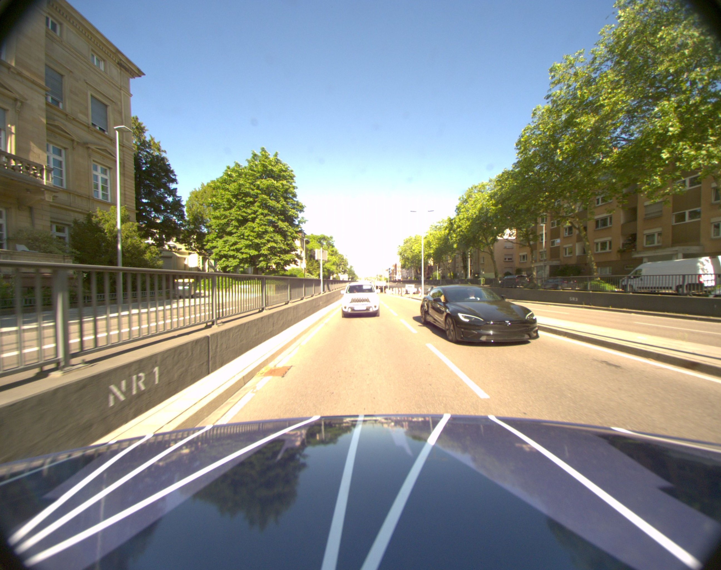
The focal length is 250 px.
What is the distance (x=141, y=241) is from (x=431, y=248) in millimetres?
50226

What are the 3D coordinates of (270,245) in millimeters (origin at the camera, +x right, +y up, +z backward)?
(-8379, 3889, -23235)

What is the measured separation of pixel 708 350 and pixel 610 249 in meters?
34.3

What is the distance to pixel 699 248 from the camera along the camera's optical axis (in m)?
20.6

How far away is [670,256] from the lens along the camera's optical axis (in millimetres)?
21178

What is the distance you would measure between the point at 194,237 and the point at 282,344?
33465 mm

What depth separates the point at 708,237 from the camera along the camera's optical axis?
20.2 meters

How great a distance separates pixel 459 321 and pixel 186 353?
5969mm

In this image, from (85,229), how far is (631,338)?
76.6 ft

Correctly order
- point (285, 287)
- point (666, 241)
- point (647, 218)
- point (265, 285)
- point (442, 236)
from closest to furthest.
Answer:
point (265, 285)
point (285, 287)
point (666, 241)
point (647, 218)
point (442, 236)

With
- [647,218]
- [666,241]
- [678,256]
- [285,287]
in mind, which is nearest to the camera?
[285,287]

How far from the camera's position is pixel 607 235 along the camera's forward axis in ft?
93.9

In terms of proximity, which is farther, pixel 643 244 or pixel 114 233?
pixel 643 244

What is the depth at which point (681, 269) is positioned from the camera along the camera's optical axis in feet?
56.2

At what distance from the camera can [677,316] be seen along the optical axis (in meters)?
11.4

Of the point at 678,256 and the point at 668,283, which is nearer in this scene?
the point at 668,283

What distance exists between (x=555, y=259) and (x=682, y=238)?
590 inches

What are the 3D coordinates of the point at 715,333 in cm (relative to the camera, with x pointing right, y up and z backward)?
(1166, -149, -834)

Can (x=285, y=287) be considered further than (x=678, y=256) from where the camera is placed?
No

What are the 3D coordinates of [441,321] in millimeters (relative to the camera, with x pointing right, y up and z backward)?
(2232, -956, -7105)

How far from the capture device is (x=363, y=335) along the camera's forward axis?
8391 mm

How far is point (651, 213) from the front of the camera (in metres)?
24.3

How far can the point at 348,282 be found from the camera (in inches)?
1756
